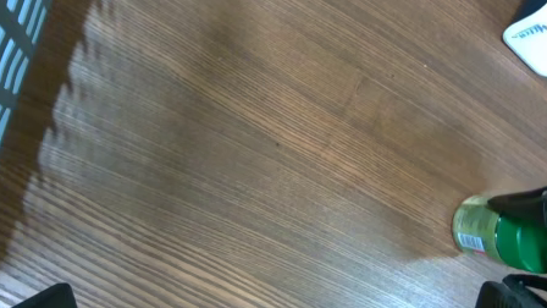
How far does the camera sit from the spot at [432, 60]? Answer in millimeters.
420 millimeters
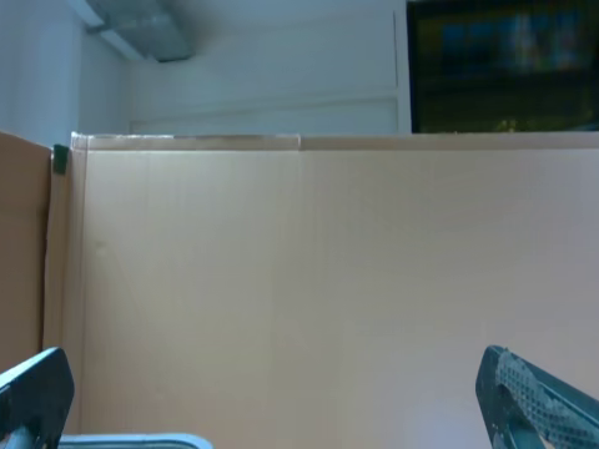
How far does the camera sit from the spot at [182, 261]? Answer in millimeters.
861 millimeters
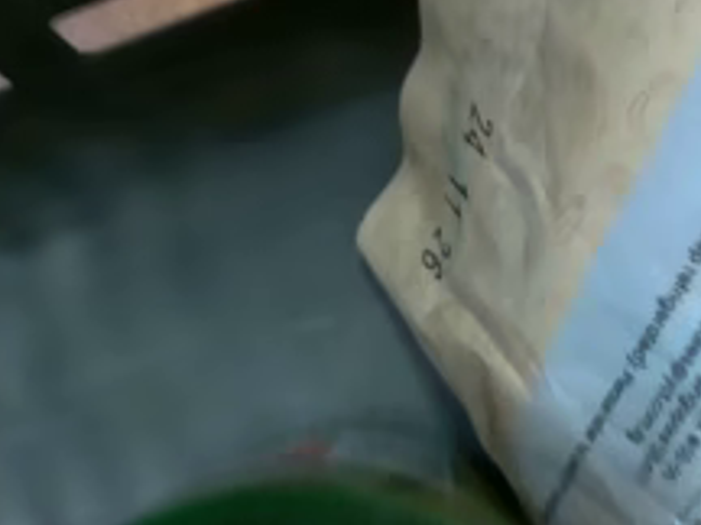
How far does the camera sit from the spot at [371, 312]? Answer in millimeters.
169 millimeters
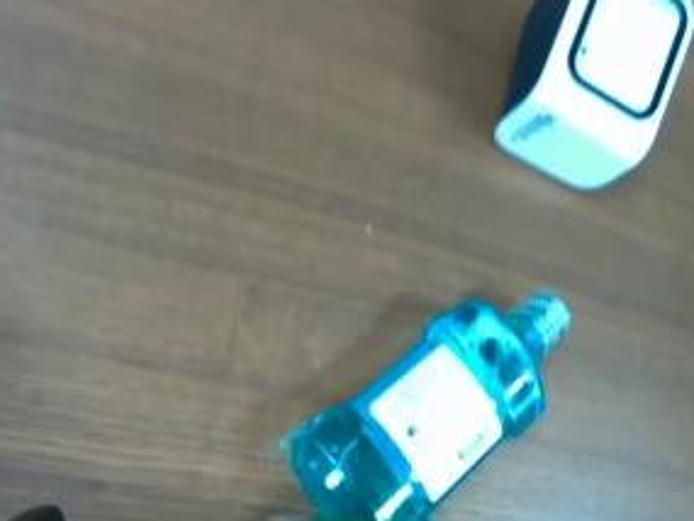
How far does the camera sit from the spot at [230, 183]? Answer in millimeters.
415 millimeters
